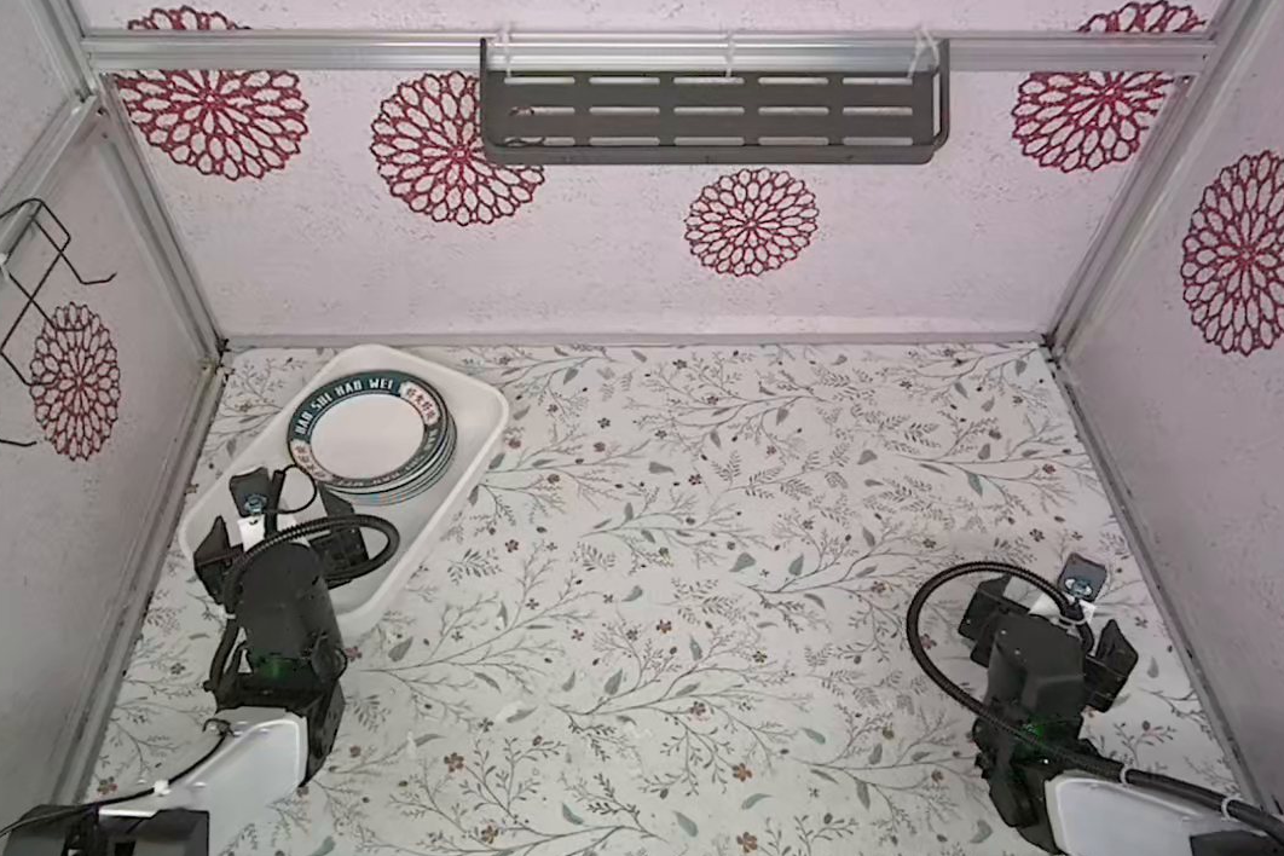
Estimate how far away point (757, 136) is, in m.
0.96
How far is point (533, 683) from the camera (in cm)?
92.8
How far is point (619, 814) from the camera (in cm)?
84.8
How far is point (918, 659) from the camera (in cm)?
73.8
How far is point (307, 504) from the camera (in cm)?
71.8
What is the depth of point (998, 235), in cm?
117.2
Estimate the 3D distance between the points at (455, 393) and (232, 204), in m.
0.36
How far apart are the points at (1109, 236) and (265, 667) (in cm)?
109.9
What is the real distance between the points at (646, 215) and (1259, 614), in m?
0.80
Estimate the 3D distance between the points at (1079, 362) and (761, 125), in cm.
64.1
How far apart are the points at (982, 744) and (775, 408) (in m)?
0.52
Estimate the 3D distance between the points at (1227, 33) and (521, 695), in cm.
100.0
